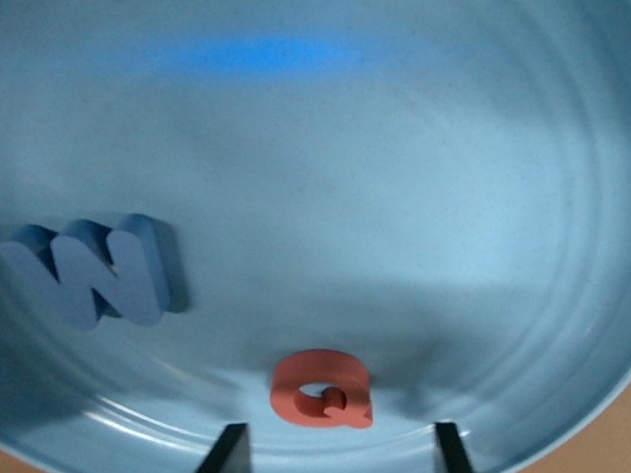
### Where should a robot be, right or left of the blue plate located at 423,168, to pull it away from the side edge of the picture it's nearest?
Left.

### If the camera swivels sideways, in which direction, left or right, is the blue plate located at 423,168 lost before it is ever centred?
Left.

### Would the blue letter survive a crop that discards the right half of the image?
Yes.

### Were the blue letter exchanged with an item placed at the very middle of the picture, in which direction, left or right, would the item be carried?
Left.

